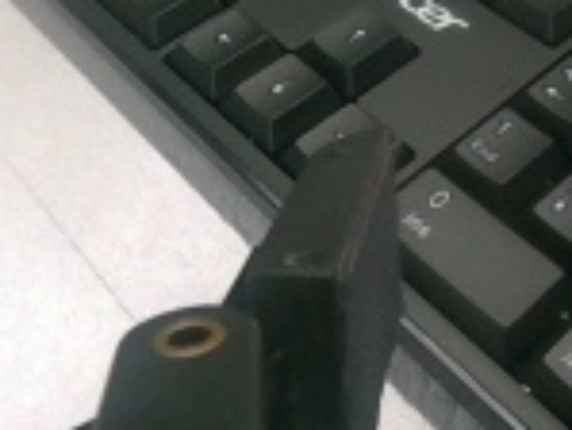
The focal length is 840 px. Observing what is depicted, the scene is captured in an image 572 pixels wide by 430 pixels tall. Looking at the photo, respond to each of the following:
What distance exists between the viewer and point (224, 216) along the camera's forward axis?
17.2 centimetres

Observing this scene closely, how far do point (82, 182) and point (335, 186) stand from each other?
0.107 meters

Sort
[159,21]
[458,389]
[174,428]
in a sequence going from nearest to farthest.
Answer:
[174,428]
[458,389]
[159,21]

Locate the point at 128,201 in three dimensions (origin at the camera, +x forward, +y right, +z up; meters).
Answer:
(0.179, -0.030, 0.003)

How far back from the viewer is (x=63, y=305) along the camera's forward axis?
0.167 m

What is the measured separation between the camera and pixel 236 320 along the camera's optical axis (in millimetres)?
73

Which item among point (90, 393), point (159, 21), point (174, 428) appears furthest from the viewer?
point (159, 21)

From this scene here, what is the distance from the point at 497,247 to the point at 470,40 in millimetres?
52

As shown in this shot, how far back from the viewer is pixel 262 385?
0.216ft

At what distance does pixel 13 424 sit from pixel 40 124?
6.9 cm

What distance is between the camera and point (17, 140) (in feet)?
0.641

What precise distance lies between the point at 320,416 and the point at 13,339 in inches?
3.99

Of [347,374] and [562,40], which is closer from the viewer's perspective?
[347,374]

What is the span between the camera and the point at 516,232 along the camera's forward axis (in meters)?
0.139

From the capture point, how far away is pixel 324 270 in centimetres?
7.4

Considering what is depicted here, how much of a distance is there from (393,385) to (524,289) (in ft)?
0.097

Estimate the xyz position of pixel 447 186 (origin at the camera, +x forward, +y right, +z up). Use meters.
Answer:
(0.142, 0.028, 0.005)

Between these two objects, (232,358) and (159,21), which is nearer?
(232,358)

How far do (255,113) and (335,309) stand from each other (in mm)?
92

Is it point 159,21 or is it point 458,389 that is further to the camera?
point 159,21

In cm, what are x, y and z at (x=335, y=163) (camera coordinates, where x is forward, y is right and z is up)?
(9.4, 0.6, 0.6)

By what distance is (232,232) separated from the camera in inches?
6.66

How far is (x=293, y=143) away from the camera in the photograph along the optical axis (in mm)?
157
